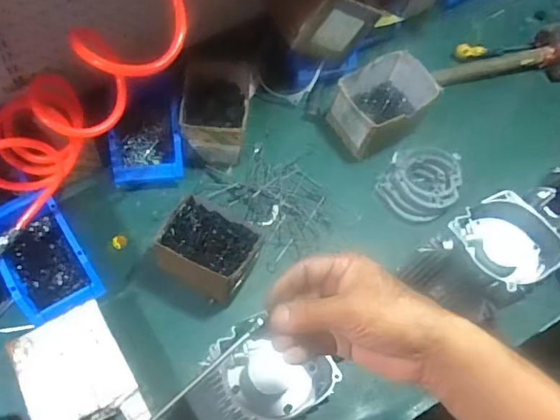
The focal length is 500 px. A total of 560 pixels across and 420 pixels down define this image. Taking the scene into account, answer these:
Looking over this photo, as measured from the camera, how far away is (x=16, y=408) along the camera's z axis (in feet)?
2.165

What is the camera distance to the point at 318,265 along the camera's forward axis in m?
0.419

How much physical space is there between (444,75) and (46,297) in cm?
83.5

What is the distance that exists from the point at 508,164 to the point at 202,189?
529 mm

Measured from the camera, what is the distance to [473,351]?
1.171 feet

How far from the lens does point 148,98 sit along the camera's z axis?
0.893m

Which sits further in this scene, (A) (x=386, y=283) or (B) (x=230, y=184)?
(B) (x=230, y=184)

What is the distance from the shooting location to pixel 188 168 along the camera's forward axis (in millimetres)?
858

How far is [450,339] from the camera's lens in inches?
14.26

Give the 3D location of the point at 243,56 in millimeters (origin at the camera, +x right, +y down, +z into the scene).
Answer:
(-67, -266, 899)

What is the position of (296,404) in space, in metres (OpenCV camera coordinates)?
(0.017, 0.216, 0.547)

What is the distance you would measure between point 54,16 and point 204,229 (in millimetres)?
404

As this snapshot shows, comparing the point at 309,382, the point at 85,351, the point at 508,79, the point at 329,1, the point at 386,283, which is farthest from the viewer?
the point at 508,79

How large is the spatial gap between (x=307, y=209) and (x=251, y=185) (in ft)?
0.338

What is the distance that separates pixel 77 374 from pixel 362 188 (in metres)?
0.547

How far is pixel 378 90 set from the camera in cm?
95.7

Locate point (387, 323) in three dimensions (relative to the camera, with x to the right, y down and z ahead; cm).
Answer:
(7.6, 8.3, 37.0)

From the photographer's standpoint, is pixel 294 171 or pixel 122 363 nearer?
pixel 122 363

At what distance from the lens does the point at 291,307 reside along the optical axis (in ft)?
1.272

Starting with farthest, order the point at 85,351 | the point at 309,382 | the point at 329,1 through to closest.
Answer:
1. the point at 329,1
2. the point at 85,351
3. the point at 309,382

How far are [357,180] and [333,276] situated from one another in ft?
1.651

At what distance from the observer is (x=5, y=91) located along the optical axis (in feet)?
2.581
